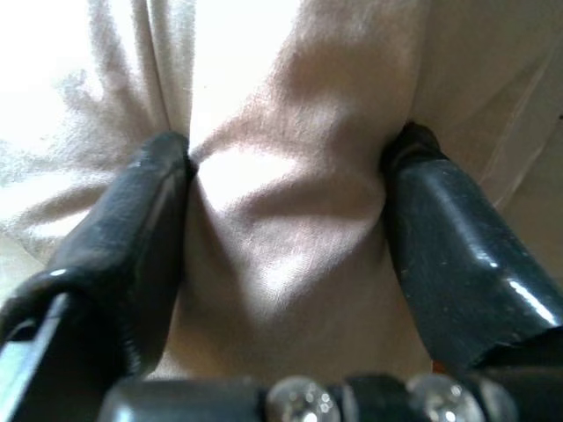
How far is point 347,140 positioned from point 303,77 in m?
0.015

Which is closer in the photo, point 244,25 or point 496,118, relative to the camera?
point 244,25

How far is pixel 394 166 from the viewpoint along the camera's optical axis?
0.246ft

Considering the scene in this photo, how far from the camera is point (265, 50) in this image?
64 mm

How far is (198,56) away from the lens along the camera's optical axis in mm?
76

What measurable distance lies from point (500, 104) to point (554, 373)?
7.0 centimetres

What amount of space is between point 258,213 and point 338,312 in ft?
0.093

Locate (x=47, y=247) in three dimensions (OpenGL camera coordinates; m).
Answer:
(-0.062, -0.011, -0.092)

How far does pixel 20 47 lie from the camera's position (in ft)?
0.287

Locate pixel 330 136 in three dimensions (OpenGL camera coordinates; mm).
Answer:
(9, 13, -68)

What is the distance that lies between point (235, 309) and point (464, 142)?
0.076 meters

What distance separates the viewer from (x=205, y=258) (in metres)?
0.075

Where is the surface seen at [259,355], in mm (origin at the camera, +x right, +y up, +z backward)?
(-5, -31, -74)

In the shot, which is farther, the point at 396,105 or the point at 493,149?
the point at 493,149

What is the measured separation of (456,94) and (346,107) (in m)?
0.039

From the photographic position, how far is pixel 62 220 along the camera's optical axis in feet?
0.298

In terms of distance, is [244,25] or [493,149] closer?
[244,25]

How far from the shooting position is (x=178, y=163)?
0.245 ft

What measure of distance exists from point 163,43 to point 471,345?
0.086m

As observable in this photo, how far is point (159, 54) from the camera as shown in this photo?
8.1cm

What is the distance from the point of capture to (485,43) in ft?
0.273
